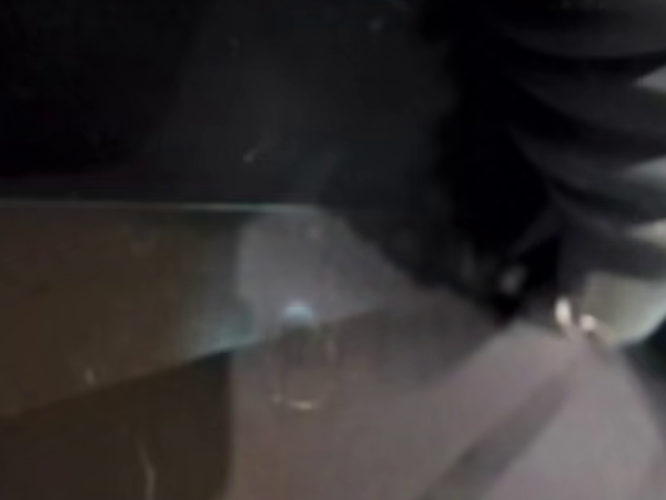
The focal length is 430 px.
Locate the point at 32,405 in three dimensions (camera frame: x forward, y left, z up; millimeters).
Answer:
(38, 28, -14)

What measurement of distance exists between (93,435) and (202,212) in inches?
1.28

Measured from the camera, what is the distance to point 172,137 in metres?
0.055

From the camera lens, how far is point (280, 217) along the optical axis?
7.1 cm

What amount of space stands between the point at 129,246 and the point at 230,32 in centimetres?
2.9

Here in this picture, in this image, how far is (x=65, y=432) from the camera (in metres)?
0.039

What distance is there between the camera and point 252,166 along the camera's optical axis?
0.064m

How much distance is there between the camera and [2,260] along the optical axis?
43 mm

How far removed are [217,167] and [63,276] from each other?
0.024 meters

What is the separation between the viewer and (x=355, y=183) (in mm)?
79

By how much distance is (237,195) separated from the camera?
6.5 cm

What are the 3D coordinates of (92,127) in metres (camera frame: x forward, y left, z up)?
(0.049, 0.027, 0.013)

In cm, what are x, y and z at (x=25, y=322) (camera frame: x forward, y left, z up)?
(4.1, 3.0, -0.7)

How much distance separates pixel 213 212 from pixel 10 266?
0.026 m

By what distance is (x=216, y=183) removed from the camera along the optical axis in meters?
0.062

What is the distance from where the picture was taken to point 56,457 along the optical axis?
0.037 metres
